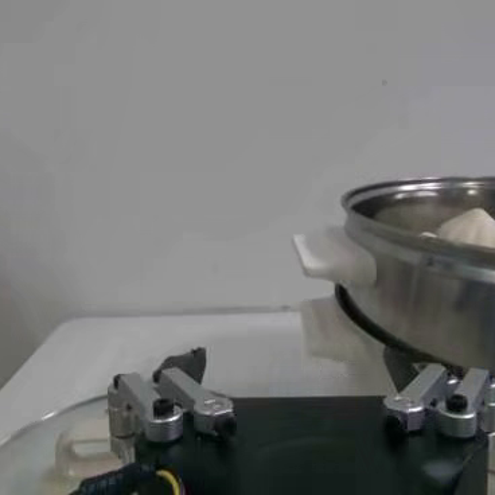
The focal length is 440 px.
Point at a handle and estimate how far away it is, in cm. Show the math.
Location: (336, 260)
Endpoints: (299, 256), (371, 256)
Apparent span = 371 − 299 = 72 px
True span ≈ 4.8 cm
Depth = focal length × true span ÷ apparent span = 440 × 4.8 ÷ 72 = 29.3 cm
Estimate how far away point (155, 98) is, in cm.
57.8
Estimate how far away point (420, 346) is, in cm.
24.9
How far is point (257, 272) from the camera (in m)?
0.656
